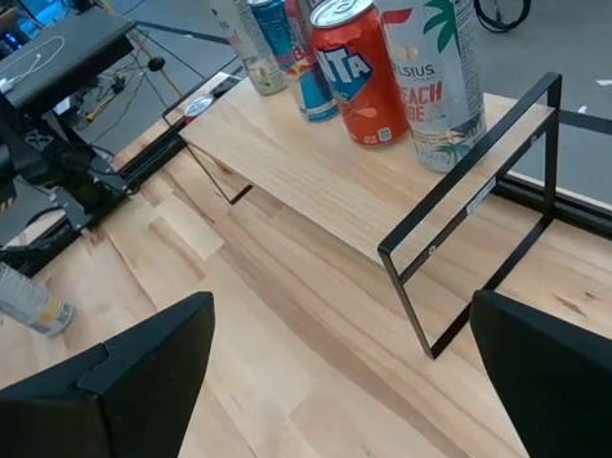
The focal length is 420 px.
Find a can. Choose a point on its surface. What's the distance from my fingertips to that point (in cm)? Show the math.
Where the fingertips would meet: at (348, 304), depth ≈ 10.9 cm
Can: at (428, 26), depth ≈ 24.5 cm
Ahead = object depth − fingertip depth = 24.5 − 10.9 = 13.6 cm
Right of the fingertips ≈ 6.1 cm
Down from the fingertips ≈ -14.1 cm
Distance = √(ahead² + right² + down²) = √(13.6² + 6.1² + (-14.1)²) = 20.5 cm
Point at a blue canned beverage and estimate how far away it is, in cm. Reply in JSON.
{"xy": [295, 62], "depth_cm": 40.2}
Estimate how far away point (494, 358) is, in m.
0.096
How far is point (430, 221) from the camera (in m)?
0.310
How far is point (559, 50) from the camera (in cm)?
184.6
